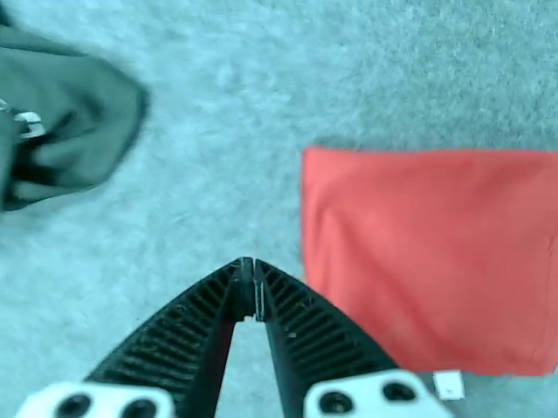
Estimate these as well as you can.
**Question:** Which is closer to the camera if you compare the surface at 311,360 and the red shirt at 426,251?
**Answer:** surface at 311,360

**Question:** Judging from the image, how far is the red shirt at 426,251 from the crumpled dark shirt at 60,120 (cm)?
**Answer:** 24.1

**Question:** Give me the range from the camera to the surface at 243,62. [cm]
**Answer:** 24.1

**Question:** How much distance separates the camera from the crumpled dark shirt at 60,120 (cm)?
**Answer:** 23.9

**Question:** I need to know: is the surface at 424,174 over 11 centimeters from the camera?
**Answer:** Yes

